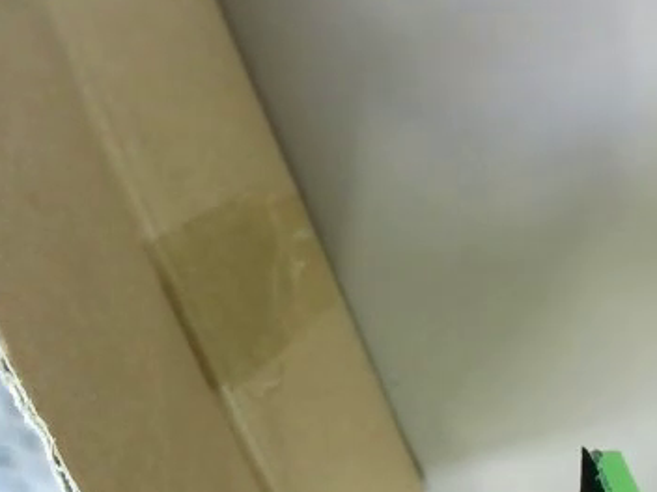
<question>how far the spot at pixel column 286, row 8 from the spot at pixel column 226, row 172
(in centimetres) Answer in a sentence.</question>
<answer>The direct distance between the spot at pixel column 286, row 8 and the spot at pixel column 226, row 172 works out to 8.3 centimetres.</answer>
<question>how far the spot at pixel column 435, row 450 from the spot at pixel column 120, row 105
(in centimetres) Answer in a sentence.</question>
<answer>The direct distance between the spot at pixel column 435, row 450 and the spot at pixel column 120, row 105 works out to 20.1 centimetres.</answer>
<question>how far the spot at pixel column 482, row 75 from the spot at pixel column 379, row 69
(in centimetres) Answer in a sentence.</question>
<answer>The direct distance between the spot at pixel column 482, row 75 and the spot at pixel column 379, row 69 works out to 4.1 centimetres.</answer>
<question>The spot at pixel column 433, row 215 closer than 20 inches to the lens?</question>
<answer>yes</answer>
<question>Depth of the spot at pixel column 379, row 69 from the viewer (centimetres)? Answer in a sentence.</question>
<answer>The spot at pixel column 379, row 69 appears at a camera distance of 26.7 centimetres.</answer>
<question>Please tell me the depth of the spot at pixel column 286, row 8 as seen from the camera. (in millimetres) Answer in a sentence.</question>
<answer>From the viewpoint of this photo, the spot at pixel column 286, row 8 is 276 millimetres away.</answer>
